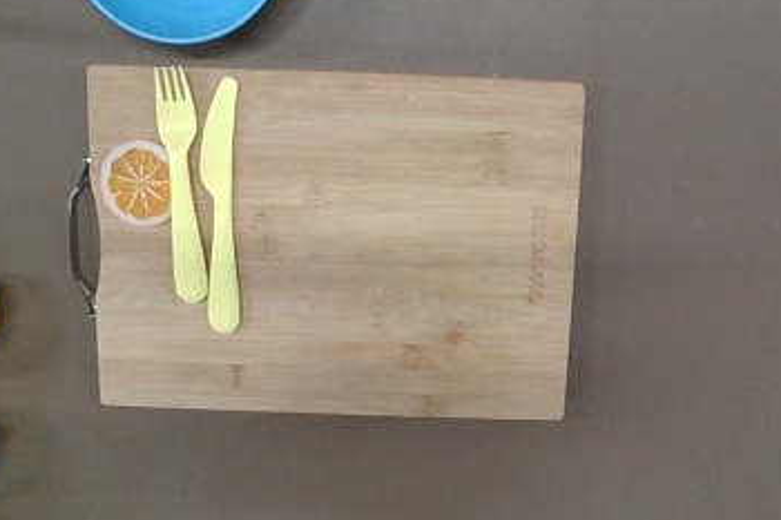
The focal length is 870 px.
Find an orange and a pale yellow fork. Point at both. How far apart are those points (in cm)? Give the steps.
Orange: at (135, 181), depth ≈ 57.9 cm
Pale yellow fork: at (175, 94), depth ≈ 56.9 cm
Offset in the image plane ≈ 6.4 cm
Depth offset = 57.9 − 56.9 = 1.0 cm
Straight-line distance = √(offset in the image plane² + depth offset²) = √(6.4² + 1.0²) = 6.5 cm
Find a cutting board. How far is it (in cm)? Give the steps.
Position in the image: (407, 204)
Edge pixels: (98, 234), (575, 252)
Span in the image = √((575 − 98)² + (252 − 234)²) = 477 px
Physical span ≈ 32.6 cm
Distance from the camera = focal length × physical span / span in the image = 870 × 32.6 / 477 = 59.5 cm
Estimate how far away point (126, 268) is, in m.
0.59
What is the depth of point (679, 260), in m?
0.61
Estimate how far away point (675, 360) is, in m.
0.62
